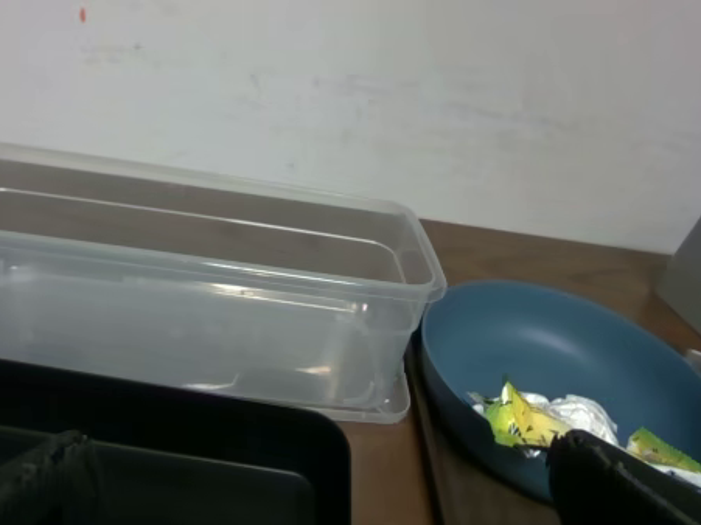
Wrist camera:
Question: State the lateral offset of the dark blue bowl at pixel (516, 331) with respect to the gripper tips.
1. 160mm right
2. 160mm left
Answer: 1. 160mm right

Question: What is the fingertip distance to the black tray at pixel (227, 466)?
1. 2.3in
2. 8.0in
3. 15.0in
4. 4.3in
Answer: 2. 8.0in

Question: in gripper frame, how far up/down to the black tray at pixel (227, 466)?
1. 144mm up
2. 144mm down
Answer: 2. 144mm down

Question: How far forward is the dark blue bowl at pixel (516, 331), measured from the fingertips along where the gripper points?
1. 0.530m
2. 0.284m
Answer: 2. 0.284m

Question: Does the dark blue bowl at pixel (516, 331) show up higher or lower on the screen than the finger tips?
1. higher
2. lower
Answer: 1. higher

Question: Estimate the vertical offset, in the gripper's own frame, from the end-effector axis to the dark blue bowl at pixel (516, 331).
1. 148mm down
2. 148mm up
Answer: 1. 148mm down

